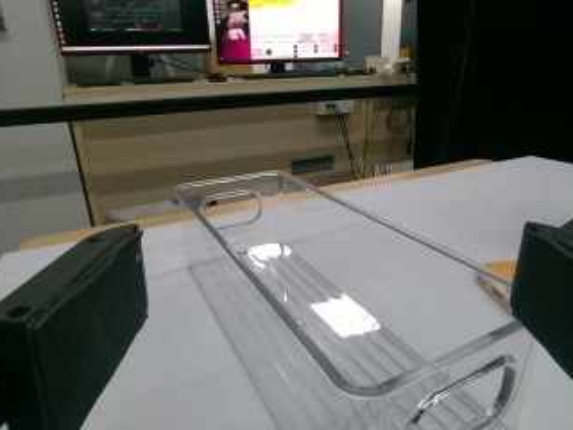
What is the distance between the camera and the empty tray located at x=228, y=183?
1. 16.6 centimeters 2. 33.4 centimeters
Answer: 2
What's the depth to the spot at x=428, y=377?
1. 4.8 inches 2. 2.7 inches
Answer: 1
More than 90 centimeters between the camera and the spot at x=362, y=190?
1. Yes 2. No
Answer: 2
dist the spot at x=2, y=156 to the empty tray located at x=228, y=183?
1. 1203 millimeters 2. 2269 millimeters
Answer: 1
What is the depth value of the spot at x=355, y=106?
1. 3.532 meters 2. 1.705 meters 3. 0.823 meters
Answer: 2
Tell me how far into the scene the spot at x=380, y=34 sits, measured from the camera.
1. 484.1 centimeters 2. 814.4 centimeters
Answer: 1
